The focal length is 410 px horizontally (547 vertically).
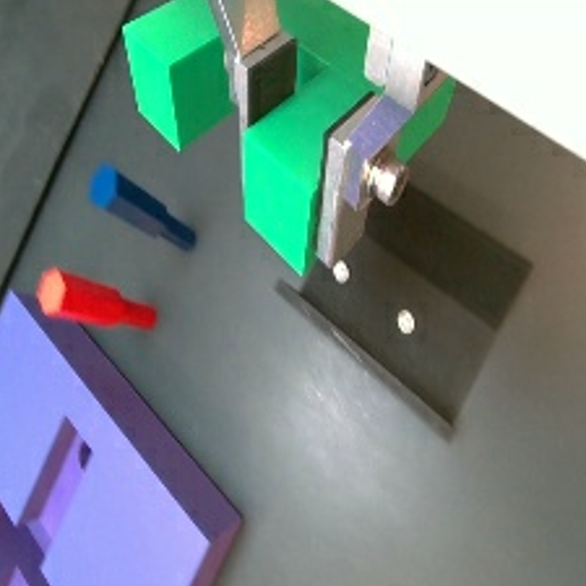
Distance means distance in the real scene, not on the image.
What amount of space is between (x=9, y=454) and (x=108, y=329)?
102 millimetres

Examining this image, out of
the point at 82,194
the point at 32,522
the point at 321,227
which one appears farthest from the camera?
the point at 82,194

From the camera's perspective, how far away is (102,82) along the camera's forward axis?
395 millimetres

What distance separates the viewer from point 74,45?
1.236ft

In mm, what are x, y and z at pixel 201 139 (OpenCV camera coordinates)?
(-79, -100, 349)

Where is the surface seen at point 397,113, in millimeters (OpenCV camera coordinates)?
(29, -37, 113)

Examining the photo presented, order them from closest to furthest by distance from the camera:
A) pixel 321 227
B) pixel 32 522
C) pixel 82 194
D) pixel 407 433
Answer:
pixel 321 227 < pixel 407 433 < pixel 32 522 < pixel 82 194

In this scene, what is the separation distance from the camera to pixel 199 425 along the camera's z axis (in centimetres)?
31.6

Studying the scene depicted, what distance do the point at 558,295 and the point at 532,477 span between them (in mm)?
84

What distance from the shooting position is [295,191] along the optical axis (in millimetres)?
130

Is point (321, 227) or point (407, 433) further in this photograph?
point (407, 433)

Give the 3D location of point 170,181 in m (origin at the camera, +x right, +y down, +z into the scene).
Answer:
(-0.108, -0.074, 0.354)

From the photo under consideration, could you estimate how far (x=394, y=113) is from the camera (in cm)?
11.3

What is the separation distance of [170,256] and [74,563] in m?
0.18

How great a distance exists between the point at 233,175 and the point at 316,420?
162 millimetres

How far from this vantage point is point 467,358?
0.850 feet

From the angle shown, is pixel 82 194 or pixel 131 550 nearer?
pixel 131 550

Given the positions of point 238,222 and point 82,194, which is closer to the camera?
point 238,222

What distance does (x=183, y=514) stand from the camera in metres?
0.25

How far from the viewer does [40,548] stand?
331 millimetres

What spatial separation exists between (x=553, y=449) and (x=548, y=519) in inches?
1.19

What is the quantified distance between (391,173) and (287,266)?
0.665 feet

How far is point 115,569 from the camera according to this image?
0.26m
